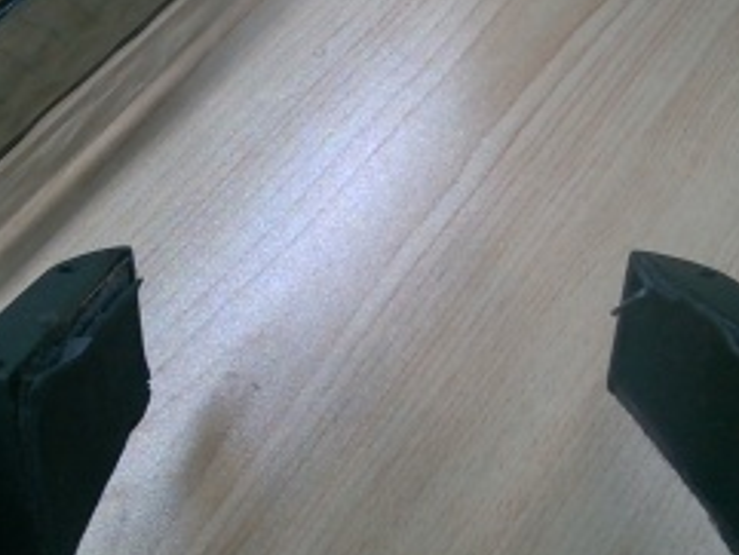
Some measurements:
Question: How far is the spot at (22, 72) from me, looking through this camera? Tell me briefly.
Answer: Seen from the camera, the spot at (22, 72) lies at a depth of 5.4 in.

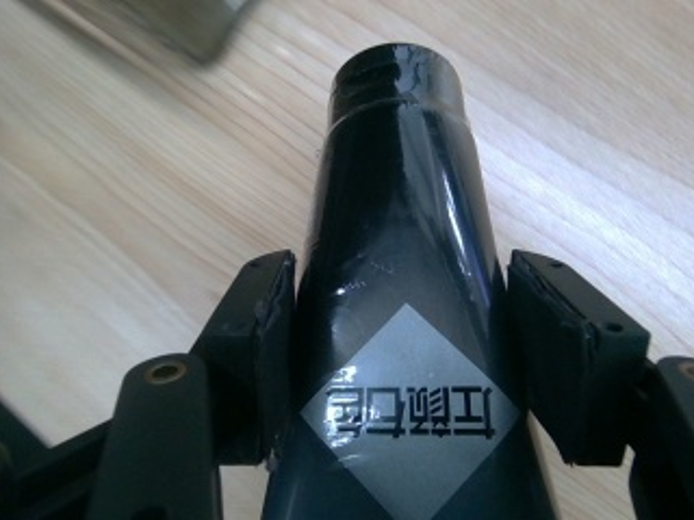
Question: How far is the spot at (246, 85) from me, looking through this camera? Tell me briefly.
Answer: Seen from the camera, the spot at (246, 85) lies at a depth of 7.6 in.

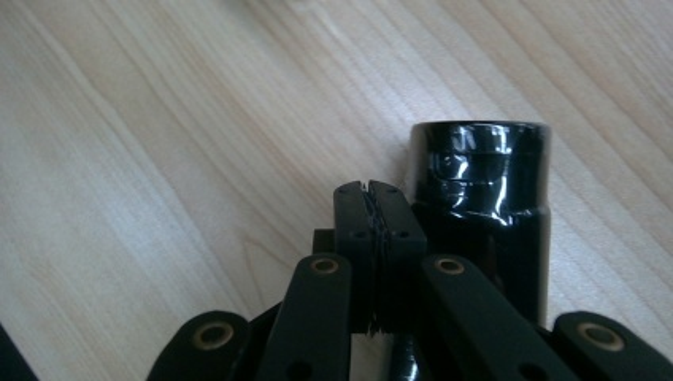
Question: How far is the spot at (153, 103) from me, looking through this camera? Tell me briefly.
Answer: Seen from the camera, the spot at (153, 103) lies at a depth of 5.3 in.

